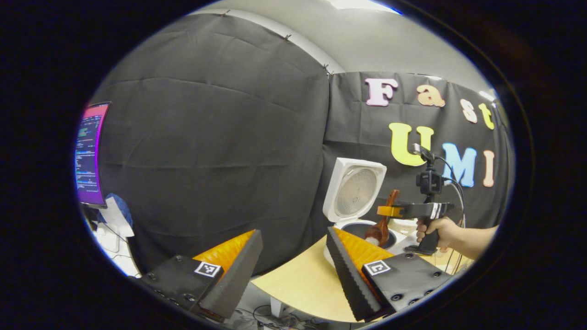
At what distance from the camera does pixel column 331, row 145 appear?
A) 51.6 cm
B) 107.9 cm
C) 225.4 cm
B

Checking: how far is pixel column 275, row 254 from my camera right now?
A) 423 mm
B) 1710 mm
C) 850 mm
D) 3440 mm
C

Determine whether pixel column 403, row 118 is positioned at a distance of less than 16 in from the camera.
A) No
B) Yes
A

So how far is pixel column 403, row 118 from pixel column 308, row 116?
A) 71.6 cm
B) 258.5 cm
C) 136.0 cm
A

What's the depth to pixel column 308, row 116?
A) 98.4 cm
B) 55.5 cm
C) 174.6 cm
A

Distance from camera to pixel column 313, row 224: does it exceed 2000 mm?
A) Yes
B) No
B

